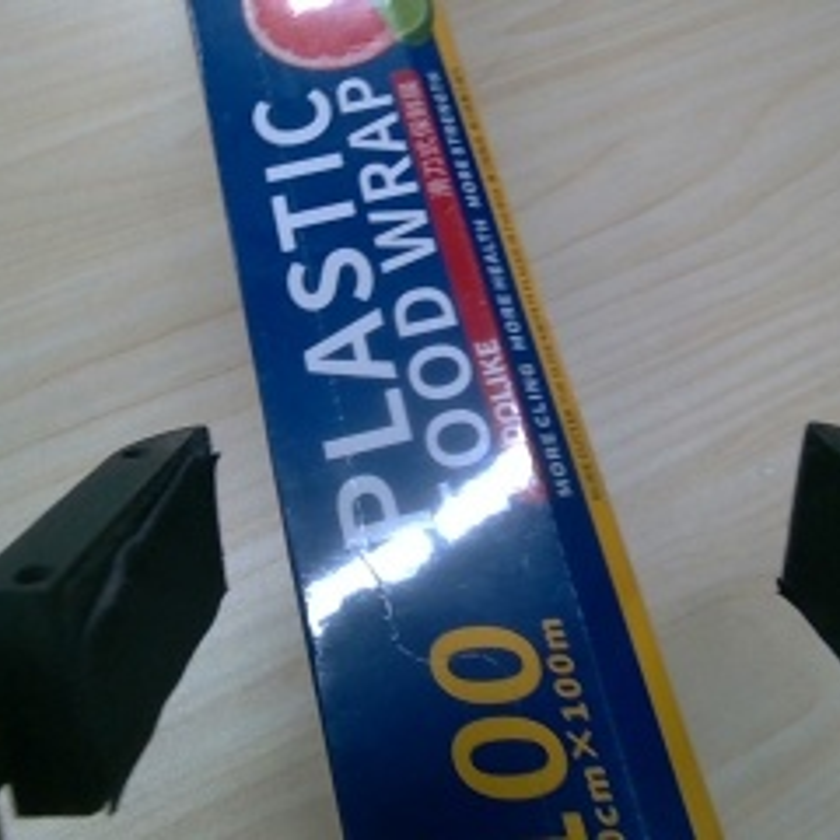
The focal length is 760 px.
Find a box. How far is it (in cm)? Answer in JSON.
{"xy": [442, 439], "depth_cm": 11.5}
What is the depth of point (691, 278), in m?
0.196
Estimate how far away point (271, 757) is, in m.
0.147
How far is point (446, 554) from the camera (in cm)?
11.0
